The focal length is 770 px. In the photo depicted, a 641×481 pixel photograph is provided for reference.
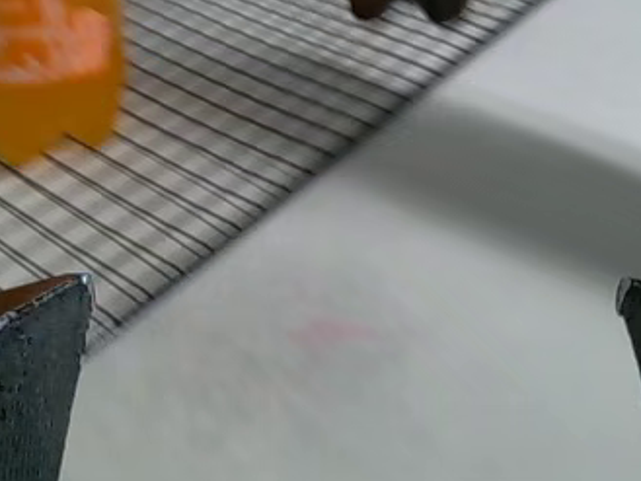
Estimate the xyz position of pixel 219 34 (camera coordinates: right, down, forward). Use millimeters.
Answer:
(-45, -91, 337)

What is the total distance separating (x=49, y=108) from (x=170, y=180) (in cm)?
4.5

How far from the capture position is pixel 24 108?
236 mm

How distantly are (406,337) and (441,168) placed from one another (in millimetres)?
82

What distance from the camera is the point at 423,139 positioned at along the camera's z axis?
11.19 inches

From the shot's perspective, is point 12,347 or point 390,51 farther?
point 390,51

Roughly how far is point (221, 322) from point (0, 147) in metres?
0.101

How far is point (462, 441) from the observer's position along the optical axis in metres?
0.186

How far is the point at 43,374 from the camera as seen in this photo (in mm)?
84

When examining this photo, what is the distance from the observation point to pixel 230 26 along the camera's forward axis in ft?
1.123

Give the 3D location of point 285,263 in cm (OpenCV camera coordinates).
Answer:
(-1.1, 0.7, 22.9)

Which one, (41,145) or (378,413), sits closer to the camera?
(378,413)

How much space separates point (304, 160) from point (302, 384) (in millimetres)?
99

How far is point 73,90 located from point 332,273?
10.0cm

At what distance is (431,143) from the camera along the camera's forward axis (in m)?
0.282

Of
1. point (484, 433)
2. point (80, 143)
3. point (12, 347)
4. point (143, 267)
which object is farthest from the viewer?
point (80, 143)

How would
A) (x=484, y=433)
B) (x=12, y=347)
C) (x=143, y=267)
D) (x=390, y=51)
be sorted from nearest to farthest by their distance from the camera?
1. (x=12, y=347)
2. (x=484, y=433)
3. (x=143, y=267)
4. (x=390, y=51)

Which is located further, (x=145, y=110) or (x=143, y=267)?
(x=145, y=110)

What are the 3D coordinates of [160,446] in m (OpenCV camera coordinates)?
(-0.037, 0.048, 0.178)

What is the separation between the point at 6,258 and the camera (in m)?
0.222

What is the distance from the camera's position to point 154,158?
10.45 inches

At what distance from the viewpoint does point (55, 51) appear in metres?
0.228

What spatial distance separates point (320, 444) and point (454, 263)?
7.7cm
